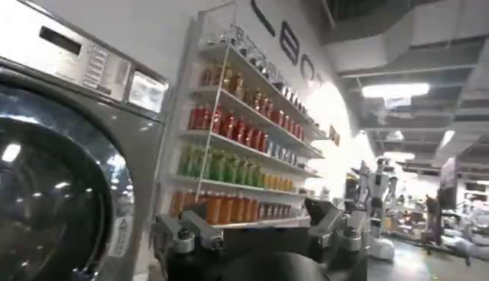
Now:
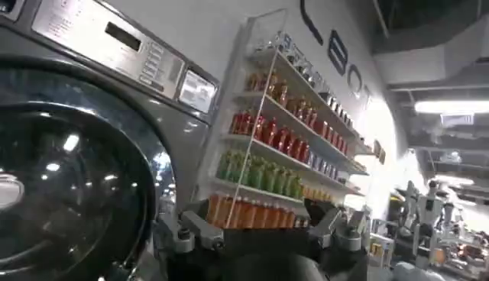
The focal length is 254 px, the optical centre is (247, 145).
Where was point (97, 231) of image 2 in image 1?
[52, 241]
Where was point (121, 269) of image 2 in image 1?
[82, 275]
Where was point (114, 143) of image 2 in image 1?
[63, 150]
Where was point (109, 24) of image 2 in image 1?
[43, 28]
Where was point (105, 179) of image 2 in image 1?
[56, 187]
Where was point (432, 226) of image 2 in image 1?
[381, 198]
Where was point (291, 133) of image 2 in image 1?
[249, 124]
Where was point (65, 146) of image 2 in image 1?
[4, 158]
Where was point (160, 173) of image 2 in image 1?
[116, 176]
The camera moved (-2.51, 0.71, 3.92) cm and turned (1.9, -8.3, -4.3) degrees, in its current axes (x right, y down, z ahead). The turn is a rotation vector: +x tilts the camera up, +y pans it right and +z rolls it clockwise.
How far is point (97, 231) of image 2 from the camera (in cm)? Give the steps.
Match in image 1: (52, 241)
Lens distortion: small
With the camera's turn undone = (52, 241) rotated by (-1.9, 8.3, 4.3) degrees = (97, 229)
Parallax in y = 229 − 231 = -2 px, too small to triangulate
Depth ≈ 61.6 cm
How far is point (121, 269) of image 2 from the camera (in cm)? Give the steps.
Match in image 1: (82, 275)
Lens distortion: small
With the camera's turn undone = (82, 275) rotated by (-1.9, 8.3, 4.3) degrees = (119, 264)
Parallax in y = 264 − 269 = -5 px, too small to triangulate
Depth ≈ 57.6 cm
